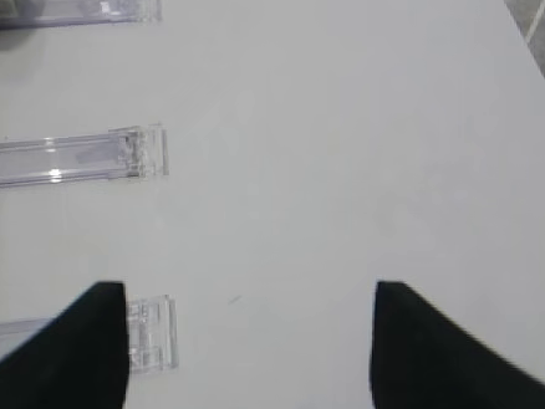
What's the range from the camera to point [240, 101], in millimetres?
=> 418 millimeters
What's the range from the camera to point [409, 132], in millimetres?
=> 408 millimeters
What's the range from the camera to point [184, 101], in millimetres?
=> 416 millimeters
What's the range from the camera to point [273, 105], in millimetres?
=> 418 millimeters
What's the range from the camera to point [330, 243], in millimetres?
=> 360 millimeters
